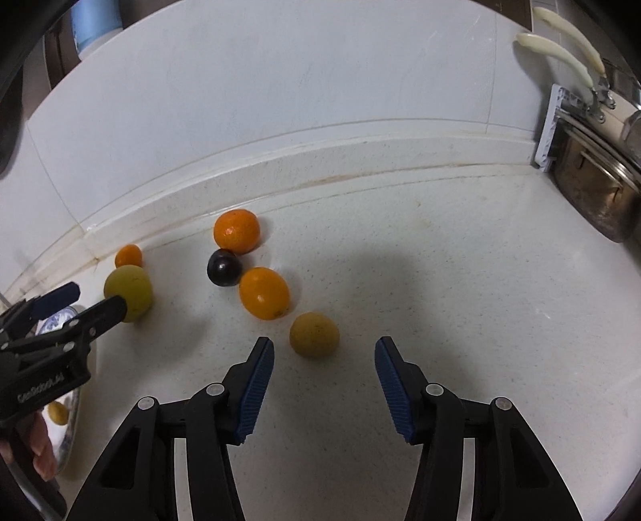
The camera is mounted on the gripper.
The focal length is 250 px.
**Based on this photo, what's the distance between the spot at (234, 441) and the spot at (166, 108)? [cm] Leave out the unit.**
26.8

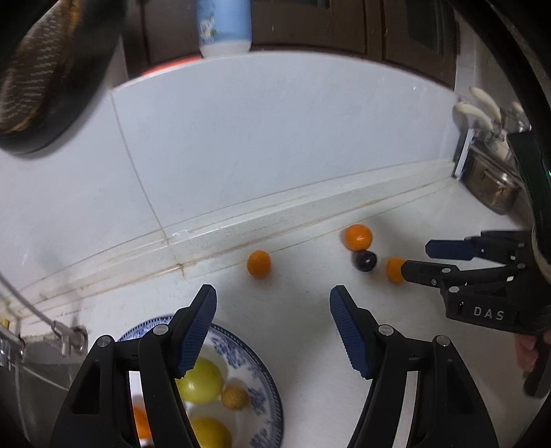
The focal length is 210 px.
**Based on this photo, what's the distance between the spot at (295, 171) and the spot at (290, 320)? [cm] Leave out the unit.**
18.8

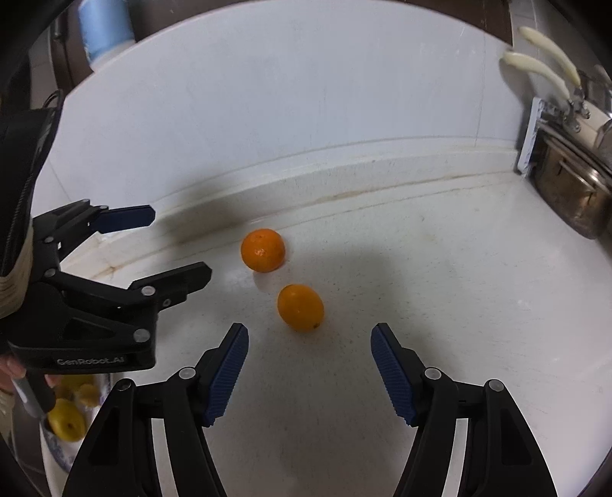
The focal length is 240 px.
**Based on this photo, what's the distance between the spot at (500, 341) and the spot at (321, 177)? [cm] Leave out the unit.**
24.5

